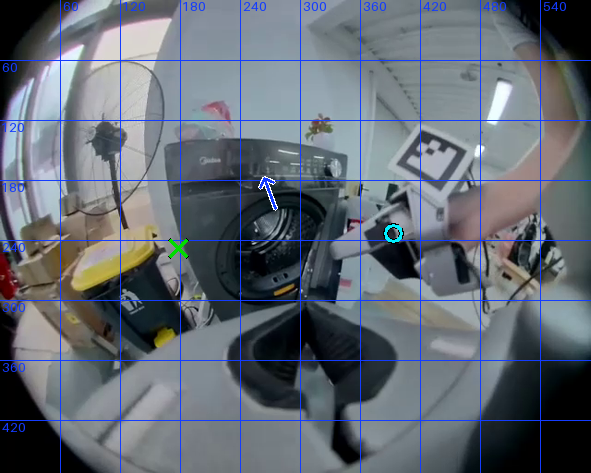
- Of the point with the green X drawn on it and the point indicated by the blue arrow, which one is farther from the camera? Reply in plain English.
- the point with the green X drawn on it
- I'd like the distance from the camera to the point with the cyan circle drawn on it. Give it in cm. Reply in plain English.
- Maybe 12.6 centimeters.
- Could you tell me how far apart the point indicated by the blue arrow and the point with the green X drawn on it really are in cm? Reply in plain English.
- They're about 82.9 centimeters apart.
